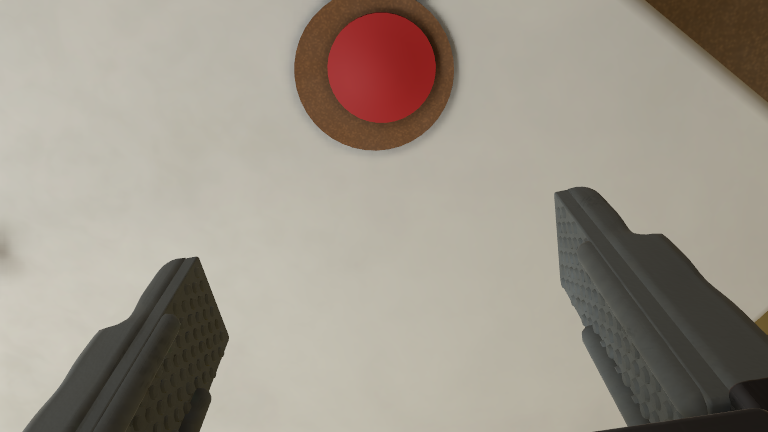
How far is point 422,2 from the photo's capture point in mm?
405

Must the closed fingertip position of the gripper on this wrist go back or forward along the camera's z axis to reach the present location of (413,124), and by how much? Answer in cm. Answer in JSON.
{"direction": "forward", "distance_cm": 28.5}

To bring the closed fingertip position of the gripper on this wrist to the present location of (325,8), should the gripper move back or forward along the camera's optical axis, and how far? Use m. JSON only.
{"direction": "forward", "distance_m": 0.248}

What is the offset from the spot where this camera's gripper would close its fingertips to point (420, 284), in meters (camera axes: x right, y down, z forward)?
(0.033, 0.047, 0.353)

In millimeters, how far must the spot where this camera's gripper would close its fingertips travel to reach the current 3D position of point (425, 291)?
362

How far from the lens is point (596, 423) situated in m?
0.580

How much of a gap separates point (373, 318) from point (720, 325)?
1.461 feet

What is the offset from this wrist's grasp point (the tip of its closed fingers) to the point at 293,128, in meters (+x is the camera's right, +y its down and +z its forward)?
(-0.071, -0.084, 0.291)

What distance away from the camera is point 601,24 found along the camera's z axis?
41.3 centimetres

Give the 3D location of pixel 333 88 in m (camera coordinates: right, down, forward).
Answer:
(-0.038, -0.095, 0.419)

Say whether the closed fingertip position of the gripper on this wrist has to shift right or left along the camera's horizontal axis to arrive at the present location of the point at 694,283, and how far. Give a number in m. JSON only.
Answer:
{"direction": "right", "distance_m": 0.055}

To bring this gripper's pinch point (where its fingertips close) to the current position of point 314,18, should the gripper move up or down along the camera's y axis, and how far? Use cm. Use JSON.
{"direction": "up", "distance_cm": 15.7}

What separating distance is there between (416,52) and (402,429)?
38.1 centimetres

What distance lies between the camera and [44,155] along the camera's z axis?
0.450 meters

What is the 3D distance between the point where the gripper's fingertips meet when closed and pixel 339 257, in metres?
0.343

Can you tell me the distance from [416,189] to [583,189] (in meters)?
0.328

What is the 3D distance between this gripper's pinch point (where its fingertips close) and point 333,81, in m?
0.290

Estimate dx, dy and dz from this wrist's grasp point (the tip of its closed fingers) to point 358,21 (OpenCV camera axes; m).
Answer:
(-0.018, -0.153, 0.246)

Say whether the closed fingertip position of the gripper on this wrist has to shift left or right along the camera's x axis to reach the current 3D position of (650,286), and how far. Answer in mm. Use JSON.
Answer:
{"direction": "right", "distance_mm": 48}

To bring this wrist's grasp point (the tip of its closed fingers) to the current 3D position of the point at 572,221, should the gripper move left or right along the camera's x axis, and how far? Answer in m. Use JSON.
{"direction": "right", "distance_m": 0.044}
